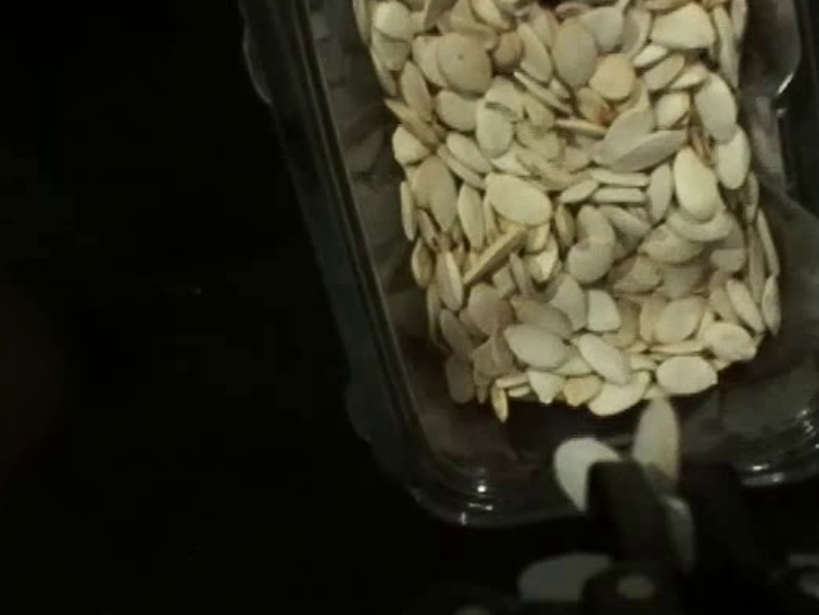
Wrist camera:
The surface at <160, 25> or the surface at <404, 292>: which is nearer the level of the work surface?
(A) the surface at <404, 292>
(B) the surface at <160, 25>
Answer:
B
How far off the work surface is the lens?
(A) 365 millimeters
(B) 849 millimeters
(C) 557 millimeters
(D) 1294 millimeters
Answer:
A
